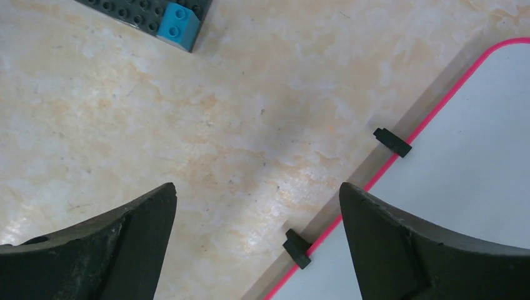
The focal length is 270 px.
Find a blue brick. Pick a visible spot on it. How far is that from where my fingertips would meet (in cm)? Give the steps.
Where the fingertips would meet: pixel (258, 189), depth: about 14.9 cm
Blue brick: pixel (179, 26), depth: about 23.9 cm
Forward = object depth - fingertip depth = 23.9 - 14.9 = 9.0 cm
Right of the fingertips: about -7.2 cm
Down from the fingertips: about -13.2 cm
Total distance = sqrt(forward^2 + right^2 + down^2) = sqrt(9.0^2 + (-7.2)^2 + (-13.2)^2) = 17.5 cm
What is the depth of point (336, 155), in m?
0.290
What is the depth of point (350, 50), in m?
0.278
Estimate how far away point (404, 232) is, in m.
0.081
